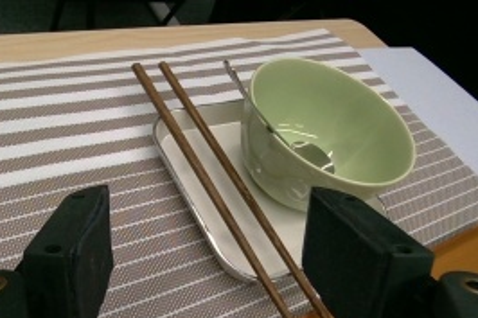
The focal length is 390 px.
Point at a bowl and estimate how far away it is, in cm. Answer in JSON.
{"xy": [327, 114], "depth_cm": 31.0}
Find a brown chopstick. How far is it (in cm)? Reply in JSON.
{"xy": [144, 79], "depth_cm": 30.4}
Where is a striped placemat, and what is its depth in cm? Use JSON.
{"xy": [38, 126], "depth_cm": 27.9}
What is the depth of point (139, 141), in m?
0.30
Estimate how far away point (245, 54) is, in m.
0.40
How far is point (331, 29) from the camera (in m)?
0.54
